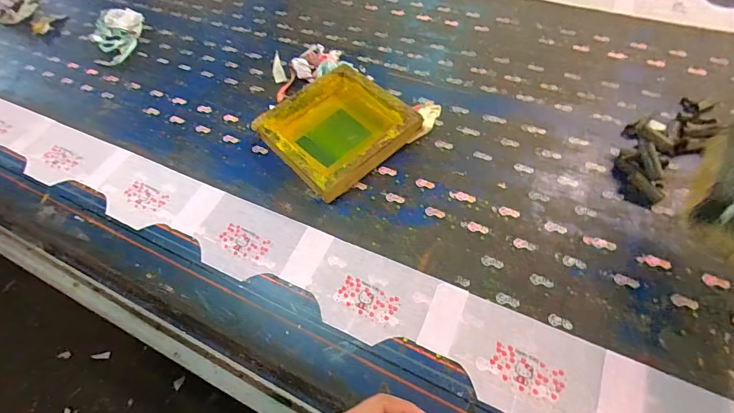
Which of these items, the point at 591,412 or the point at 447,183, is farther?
the point at 447,183

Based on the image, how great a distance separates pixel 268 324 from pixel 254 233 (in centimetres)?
16.8

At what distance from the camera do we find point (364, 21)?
39.85 inches

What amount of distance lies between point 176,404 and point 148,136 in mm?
1224

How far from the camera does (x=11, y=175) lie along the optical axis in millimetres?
838

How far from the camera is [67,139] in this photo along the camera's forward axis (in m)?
0.850

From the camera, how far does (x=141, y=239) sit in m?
0.682

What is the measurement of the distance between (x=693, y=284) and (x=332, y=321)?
21.50 inches

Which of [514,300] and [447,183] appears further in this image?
[447,183]

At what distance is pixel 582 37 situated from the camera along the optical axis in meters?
0.891

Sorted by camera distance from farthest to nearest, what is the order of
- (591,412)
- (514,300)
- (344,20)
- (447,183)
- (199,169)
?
1. (344,20)
2. (199,169)
3. (447,183)
4. (514,300)
5. (591,412)

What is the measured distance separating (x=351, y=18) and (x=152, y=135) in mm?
599

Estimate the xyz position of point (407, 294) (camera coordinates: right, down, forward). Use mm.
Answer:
(64, 138, 578)

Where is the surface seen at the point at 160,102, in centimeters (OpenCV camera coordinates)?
(-50.2, -25.2, 89.7)

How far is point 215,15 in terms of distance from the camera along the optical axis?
43.05 inches

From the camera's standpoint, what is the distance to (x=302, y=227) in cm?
65.7

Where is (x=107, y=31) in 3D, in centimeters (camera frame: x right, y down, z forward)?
(-76.4, -51.5, 108.4)

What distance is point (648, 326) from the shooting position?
0.527 m

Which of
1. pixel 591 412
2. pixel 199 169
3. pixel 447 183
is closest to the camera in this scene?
pixel 591 412

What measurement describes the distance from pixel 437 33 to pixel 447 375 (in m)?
0.812

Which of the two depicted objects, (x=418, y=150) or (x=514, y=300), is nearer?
(x=514, y=300)

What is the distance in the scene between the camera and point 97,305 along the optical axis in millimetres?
658

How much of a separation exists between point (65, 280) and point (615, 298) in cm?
92.7
